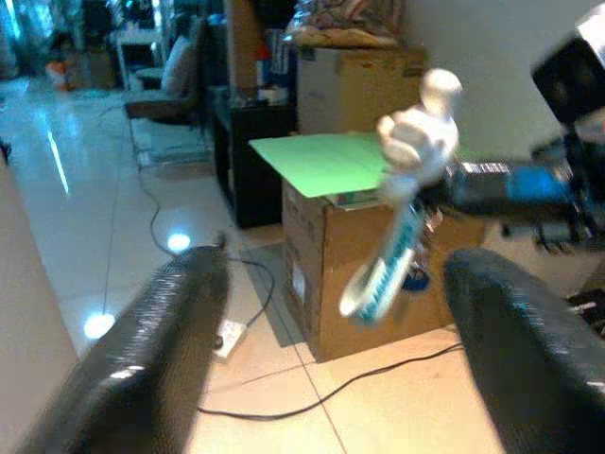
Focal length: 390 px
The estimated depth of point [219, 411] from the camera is 913 mm.
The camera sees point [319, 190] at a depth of 775 mm.
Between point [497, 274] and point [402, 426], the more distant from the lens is point [402, 426].
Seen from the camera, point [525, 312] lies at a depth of 69 mm.
